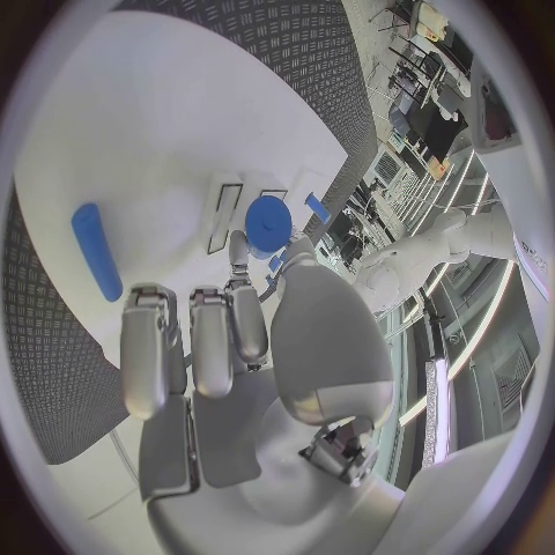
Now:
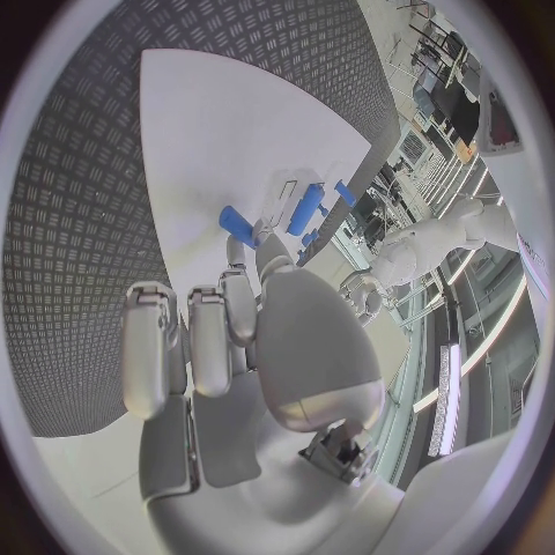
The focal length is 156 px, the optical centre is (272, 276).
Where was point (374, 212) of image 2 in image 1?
[350, 231]
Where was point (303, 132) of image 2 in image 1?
[252, 116]
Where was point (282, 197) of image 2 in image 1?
[222, 206]
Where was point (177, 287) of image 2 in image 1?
[100, 326]
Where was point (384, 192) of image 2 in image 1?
[360, 211]
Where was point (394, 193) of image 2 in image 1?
[371, 211]
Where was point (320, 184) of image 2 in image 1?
[280, 192]
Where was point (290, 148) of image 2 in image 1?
[233, 138]
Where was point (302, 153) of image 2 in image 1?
[253, 148]
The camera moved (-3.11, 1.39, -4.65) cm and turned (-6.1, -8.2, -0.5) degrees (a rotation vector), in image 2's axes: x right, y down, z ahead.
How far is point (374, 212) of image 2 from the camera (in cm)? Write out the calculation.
Same point in image 1: (350, 231)
Lens distortion: too large to triangulate
Depth by eye ≈ 147.8 cm
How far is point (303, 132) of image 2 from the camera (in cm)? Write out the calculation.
Same point in image 1: (252, 116)
Lens distortion: too large to triangulate
Depth by eye ≈ 12.3 cm
